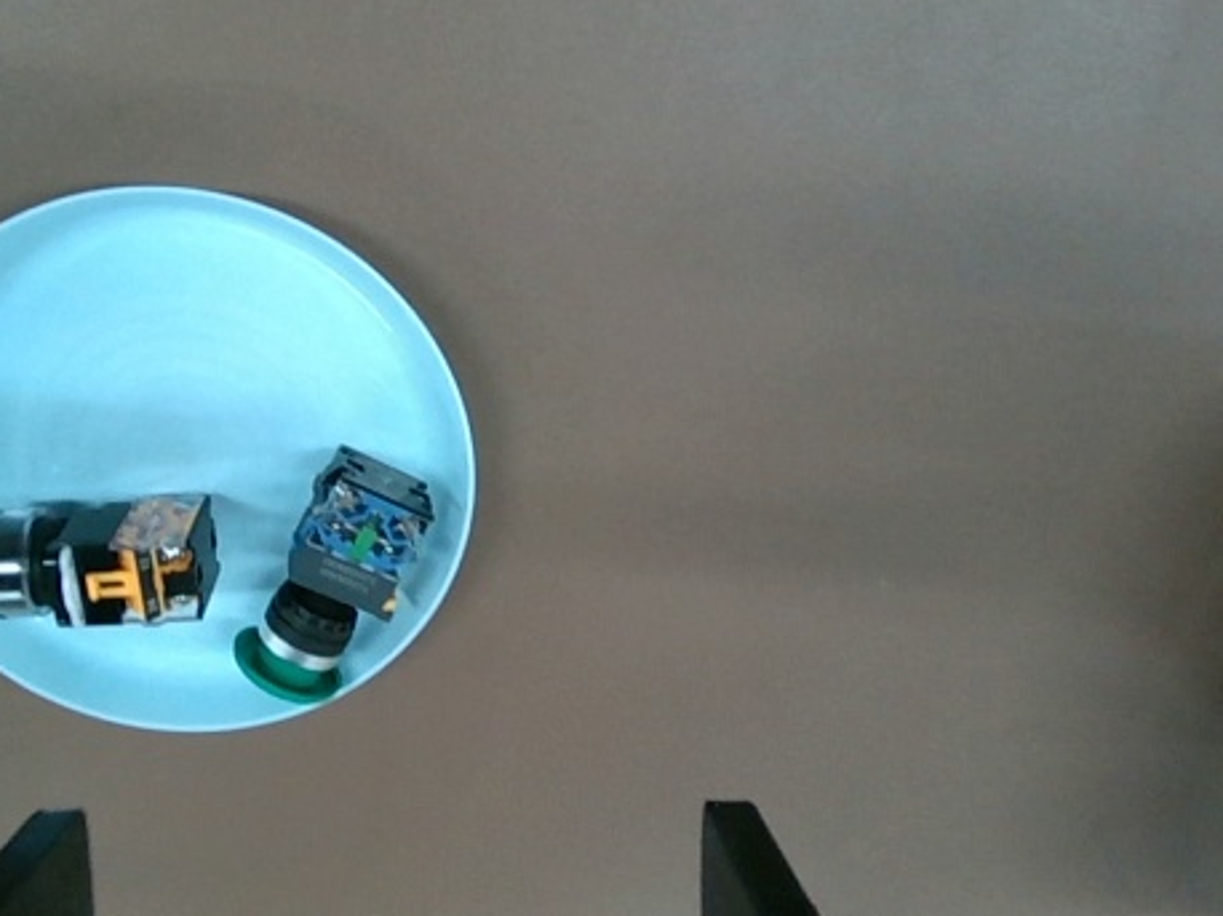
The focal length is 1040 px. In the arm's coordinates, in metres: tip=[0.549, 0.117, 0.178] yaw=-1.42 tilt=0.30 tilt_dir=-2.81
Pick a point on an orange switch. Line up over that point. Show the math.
Orange switch: pixel (113, 564)
Spot straight below the gripper: (401, 414)
Gap right in the image ≈ -0.089 m
Gap up in the image ≈ -0.032 m
Image right, in the arm's axes = (cos(yaw), sin(yaw)) = (cos(-1.42), sin(-1.42)) = (0.150, -0.989)
Image up, in the arm's axes = (-sin(yaw), cos(yaw)) = (0.989, 0.150)
Move = gap right * image right + gap up * image up = -0.089 * (0.150, -0.989) + (-0.032) * (0.989, 0.150) = (-0.045, 0.083) m
New position = tip + move = (0.549, 0.117) + (-0.045, 0.083) = (0.504, 0.200) m
Distance to move = sqrt((-0.045)^2 + 0.083^2) = 0.094 m
Lined up already (within 0.02 m)? 0.094 >= 0.02, so no
